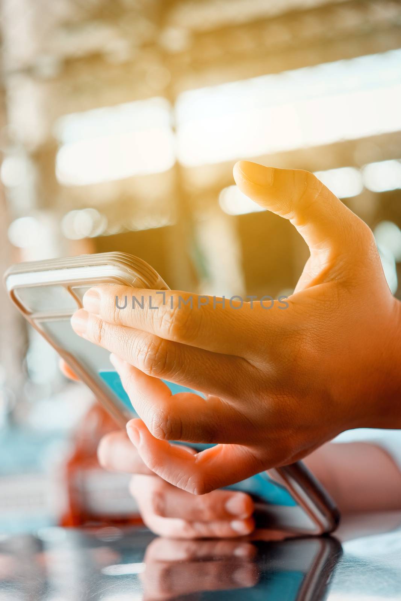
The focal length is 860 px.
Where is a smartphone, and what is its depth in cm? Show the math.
Location: (96, 370)
Edges: (16, 264), (329, 531)
Apparent size = sqrt((329 - 16)^2 + (531 - 264)^2) = 411 px
Real size ≈ 14.5 cm
Distance from the camera = focal length * real size / apparent size = 860 * 14.5 / 411 = 30.3 cm
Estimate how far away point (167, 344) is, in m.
0.25
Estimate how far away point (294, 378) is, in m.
0.26
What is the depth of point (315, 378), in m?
0.26
